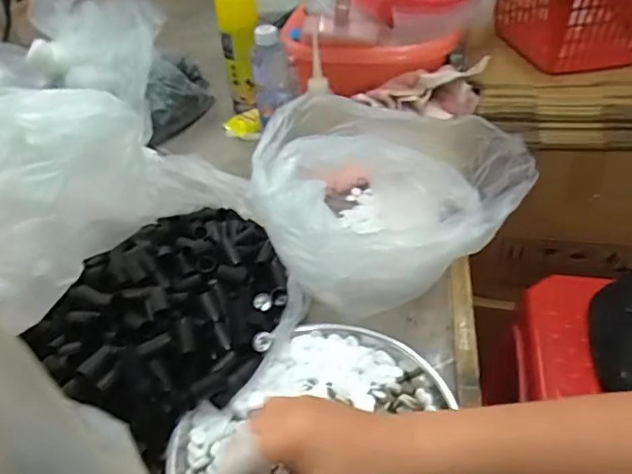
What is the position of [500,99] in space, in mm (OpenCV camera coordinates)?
(258, -192, 758)

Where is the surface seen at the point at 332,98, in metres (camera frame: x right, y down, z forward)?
(0.017, -0.142, 0.555)

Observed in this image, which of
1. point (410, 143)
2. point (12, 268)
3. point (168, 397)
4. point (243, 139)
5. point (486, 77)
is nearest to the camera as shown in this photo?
point (12, 268)

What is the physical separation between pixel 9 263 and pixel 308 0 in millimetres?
610

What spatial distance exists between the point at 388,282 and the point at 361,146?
161 mm

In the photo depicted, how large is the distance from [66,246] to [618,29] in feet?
2.483

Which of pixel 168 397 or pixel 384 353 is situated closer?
pixel 168 397

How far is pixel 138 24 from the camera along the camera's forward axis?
0.812 m

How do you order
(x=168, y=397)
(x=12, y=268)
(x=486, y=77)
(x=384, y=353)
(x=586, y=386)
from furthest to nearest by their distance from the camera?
(x=486, y=77)
(x=586, y=386)
(x=384, y=353)
(x=168, y=397)
(x=12, y=268)

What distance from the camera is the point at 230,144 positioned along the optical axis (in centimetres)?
86.7

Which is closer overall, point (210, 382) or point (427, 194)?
point (210, 382)

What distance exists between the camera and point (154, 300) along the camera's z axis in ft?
1.617

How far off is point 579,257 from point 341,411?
692mm

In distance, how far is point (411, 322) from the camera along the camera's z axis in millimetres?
561

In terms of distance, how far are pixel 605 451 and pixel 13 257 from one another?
38.4cm

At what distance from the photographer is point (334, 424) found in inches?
12.90

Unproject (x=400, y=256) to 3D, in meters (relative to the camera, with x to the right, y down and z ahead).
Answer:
(0.079, 0.018, 0.508)

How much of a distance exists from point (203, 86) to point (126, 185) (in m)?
0.604

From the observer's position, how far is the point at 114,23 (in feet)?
2.721

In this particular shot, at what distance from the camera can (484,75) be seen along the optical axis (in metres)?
0.765

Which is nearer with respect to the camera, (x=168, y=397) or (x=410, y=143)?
(x=168, y=397)

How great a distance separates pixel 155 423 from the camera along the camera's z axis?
430 millimetres

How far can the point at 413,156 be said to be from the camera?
594 mm
